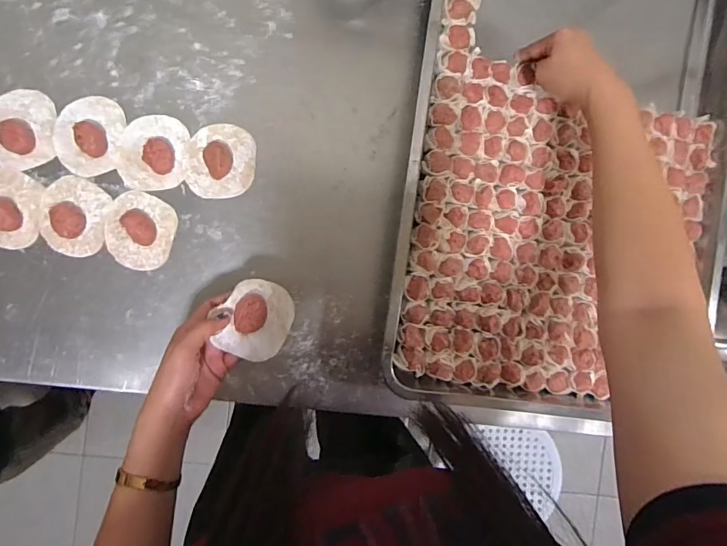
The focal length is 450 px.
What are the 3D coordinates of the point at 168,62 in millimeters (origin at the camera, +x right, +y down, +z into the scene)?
(-222, -238, 503)

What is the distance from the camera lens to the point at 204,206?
518 millimetres

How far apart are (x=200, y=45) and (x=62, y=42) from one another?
0.491 ft

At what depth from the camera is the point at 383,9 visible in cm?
54.4

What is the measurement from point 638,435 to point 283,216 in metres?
0.40

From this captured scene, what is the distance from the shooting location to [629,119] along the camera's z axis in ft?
1.31

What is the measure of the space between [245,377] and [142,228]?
0.667ft

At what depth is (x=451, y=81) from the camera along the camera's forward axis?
0.51m

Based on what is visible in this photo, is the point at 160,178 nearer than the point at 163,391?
No

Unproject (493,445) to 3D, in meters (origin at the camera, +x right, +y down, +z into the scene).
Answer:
(0.216, 0.289, 0.744)

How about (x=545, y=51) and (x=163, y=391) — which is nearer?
(x=163, y=391)

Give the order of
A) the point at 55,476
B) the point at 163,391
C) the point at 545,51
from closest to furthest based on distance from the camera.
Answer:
1. the point at 163,391
2. the point at 545,51
3. the point at 55,476

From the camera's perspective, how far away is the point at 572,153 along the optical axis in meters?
0.54

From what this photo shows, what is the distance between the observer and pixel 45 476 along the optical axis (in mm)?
1685

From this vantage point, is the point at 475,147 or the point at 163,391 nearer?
the point at 163,391

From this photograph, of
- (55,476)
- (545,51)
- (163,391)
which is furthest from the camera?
(55,476)

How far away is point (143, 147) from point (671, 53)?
26.07 inches

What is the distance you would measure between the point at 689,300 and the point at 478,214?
239mm

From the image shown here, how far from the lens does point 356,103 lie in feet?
1.76

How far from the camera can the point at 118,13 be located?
19.72 inches

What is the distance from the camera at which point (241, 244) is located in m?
0.53

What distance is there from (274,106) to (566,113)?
342 mm

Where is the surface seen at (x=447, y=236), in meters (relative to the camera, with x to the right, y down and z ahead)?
(0.097, -0.042, 0.522)
